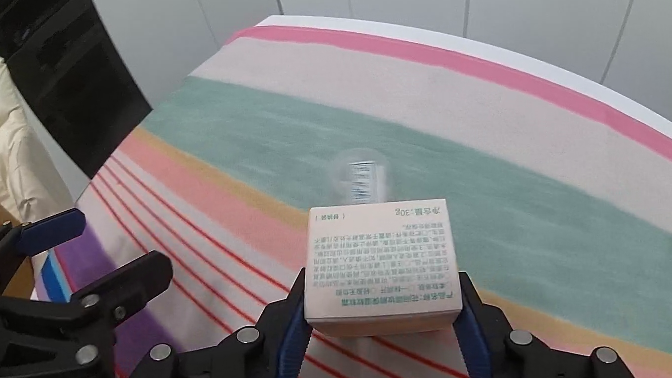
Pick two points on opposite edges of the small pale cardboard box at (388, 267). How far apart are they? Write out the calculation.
Real size ≈ 5.0 cm
Endpoints: (305, 275), (456, 262)
Apparent size = √((456 − 305)² + (275 − 262)²) = 152 px
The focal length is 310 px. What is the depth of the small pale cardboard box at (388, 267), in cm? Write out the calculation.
Depth = focal length × real size ÷ apparent size = 310 × 5.0 ÷ 152 = 10.2 cm
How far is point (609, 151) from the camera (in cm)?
18.5
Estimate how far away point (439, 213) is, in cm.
10.7
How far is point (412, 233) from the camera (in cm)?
10.3
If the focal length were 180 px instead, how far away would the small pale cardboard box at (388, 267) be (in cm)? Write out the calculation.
Depth = focal length × real size ÷ apparent size = 180 × 5.0 ÷ 152 = 5.9 cm
